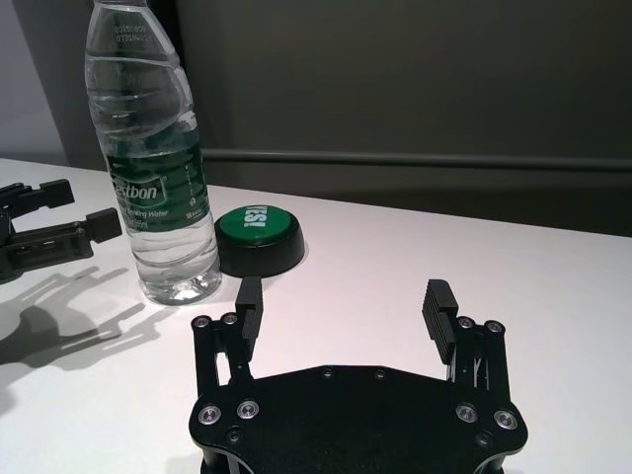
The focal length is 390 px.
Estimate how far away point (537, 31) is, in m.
0.744
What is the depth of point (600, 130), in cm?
80.8
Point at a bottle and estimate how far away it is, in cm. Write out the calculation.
Pixel: (136, 84)
Endpoints: (106, 158), (198, 141)
Span in pixels = √((198 - 106)² + (158 - 141)²) = 94 px
Physical span ≈ 5.9 cm
Depth = focal length × physical span / span in pixels = 390 × 5.9 / 94 = 24.5 cm
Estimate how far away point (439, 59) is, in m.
0.803
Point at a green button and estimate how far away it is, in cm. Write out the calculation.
Pixel: (251, 224)
Endpoints: (220, 225), (288, 225)
Span in pixels = 288 - 220 = 68 px
Physical span ≈ 6.2 cm
Depth = focal length × physical span / span in pixels = 390 × 6.2 / 68 = 35.6 cm
